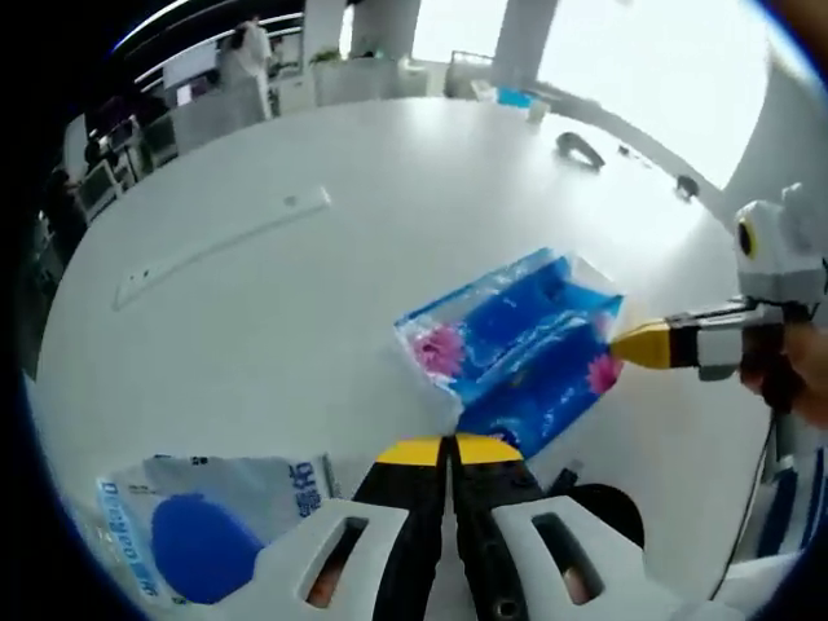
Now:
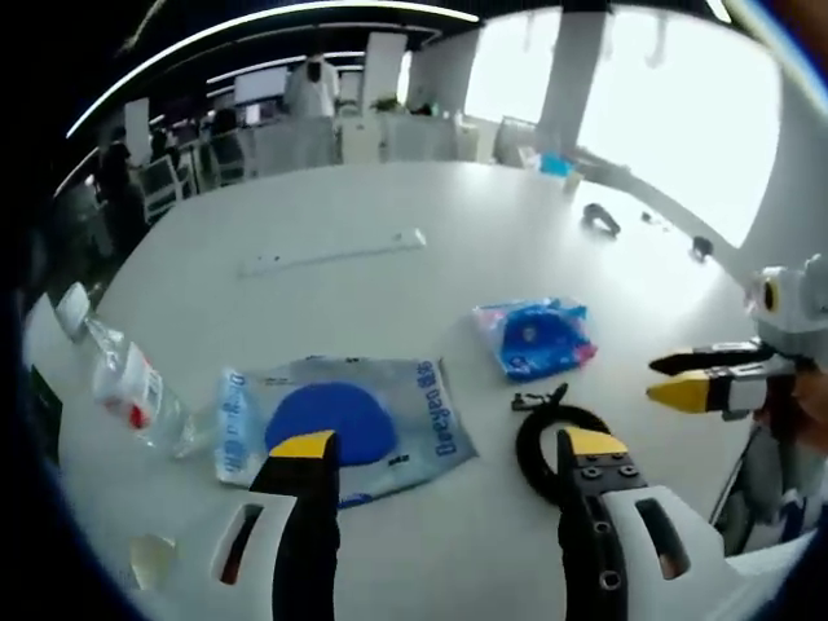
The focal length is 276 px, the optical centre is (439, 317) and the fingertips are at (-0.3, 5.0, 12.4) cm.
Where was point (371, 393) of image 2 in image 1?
[232, 512]
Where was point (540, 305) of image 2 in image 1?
[495, 281]
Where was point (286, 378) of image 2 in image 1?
[146, 485]
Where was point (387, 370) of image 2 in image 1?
[248, 474]
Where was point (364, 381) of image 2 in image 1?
[223, 490]
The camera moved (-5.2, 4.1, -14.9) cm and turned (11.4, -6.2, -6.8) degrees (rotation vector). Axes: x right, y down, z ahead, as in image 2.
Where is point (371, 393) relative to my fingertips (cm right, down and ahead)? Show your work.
Same point in image 1: (232, 512)
Lens distortion: too large to triangulate
Depth by eye ≈ 22.4 cm
Right of the camera ≈ -5.8 cm
Down from the camera ≈ 6.5 cm
Offset = (right, down, depth) − fingertips = (-5.8, 6.5, 22.4) − (-0.3, 5.0, 12.4) = (-5.5, 1.5, 10.0) cm
Between the fingers? no
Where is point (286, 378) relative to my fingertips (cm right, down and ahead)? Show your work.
Same point in image 1: (146, 485)
Lens distortion: too large to triangulate
Depth by eye ≈ 21.6 cm
Right of the camera ≈ -13.8 cm
Down from the camera ≈ 5.5 cm
Offset = (right, down, depth) − fingertips = (-13.8, 5.5, 21.6) − (-0.3, 5.0, 12.4) = (-13.5, 0.5, 9.2) cm
Between the fingers? no
